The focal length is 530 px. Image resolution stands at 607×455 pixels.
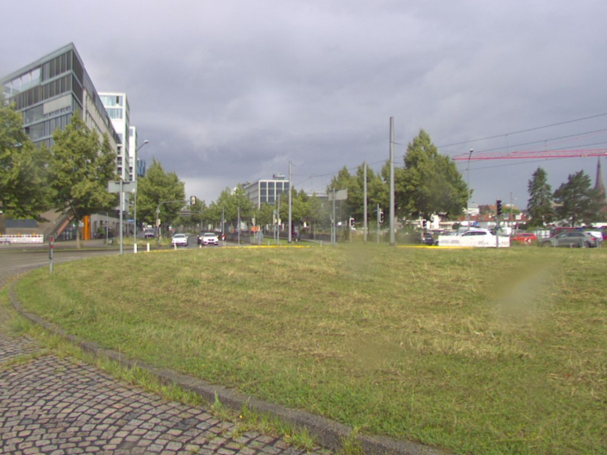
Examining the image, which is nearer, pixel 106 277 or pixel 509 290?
pixel 509 290

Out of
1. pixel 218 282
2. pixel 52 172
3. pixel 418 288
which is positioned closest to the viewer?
pixel 418 288

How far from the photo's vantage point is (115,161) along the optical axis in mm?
48745

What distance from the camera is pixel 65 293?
29.2 feet

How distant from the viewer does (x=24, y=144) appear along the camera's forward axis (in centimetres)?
4226

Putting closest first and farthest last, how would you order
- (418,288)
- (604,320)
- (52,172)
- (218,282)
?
(604,320)
(418,288)
(218,282)
(52,172)

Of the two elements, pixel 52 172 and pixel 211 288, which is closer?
pixel 211 288

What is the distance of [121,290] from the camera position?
10.0m

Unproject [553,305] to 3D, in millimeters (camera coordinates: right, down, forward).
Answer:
(3544, 1084, 8261)

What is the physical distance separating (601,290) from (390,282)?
11.3 feet

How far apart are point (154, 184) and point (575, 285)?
70.9 metres

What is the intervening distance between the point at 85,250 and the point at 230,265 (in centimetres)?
3629

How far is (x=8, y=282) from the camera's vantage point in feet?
39.7

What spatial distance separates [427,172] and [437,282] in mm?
60998

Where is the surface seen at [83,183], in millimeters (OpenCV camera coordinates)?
(-19216, -3770, 44065)

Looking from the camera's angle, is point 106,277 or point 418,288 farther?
point 106,277

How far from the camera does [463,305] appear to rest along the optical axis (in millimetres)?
8202

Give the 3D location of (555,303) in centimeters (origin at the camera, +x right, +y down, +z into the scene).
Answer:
(364, 108, 843)

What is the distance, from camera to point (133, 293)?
9.59 meters

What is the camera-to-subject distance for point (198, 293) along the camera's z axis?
9.50 m

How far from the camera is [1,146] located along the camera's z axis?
38536mm

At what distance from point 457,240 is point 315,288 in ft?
145

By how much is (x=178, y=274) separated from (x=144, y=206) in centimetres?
6257
